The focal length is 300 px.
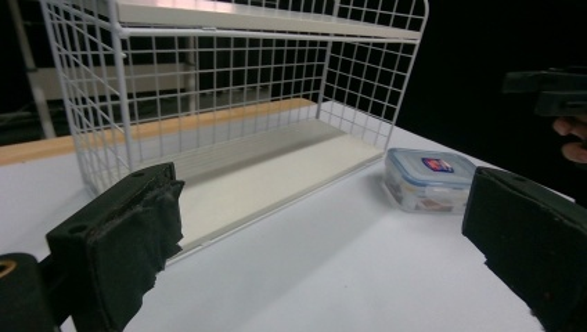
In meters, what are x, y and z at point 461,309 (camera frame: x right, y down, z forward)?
(0.150, 0.127, 0.262)

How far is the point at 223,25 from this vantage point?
213 millimetres

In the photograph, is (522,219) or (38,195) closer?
(522,219)

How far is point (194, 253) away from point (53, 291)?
0.232m

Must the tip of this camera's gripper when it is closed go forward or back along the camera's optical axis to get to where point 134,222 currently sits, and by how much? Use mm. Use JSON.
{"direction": "back", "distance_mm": 44}

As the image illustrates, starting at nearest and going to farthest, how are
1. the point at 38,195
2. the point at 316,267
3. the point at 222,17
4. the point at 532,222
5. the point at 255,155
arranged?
the point at 532,222 < the point at 222,17 < the point at 316,267 < the point at 38,195 < the point at 255,155

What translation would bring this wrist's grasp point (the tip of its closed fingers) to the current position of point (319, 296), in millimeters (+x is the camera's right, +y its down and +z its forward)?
(12, 105, 141)

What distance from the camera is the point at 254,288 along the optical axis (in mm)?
252

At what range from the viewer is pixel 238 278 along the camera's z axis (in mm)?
258

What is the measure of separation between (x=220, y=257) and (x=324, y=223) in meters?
0.123

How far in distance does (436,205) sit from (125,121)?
353mm

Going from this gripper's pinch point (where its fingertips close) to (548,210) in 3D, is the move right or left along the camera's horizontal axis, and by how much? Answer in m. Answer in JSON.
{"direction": "right", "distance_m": 0.045}

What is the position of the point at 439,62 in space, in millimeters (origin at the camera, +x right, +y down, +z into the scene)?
(368, -256, 742)

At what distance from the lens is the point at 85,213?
6.3 centimetres

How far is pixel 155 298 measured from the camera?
0.757 feet

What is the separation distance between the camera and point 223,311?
0.229 metres

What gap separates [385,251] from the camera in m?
0.314

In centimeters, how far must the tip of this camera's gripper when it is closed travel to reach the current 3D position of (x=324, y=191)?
28.8

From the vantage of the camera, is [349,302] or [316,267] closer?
[349,302]

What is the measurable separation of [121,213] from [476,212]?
0.093 metres

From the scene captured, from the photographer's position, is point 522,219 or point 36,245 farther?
point 36,245

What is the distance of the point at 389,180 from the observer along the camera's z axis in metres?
0.406

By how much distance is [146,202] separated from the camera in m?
0.075

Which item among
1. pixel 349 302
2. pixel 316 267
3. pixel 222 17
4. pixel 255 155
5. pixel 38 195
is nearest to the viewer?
pixel 222 17

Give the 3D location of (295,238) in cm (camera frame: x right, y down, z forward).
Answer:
(0.4, 7.6, 31.1)

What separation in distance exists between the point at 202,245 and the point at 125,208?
225 mm

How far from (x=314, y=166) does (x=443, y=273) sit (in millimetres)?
202
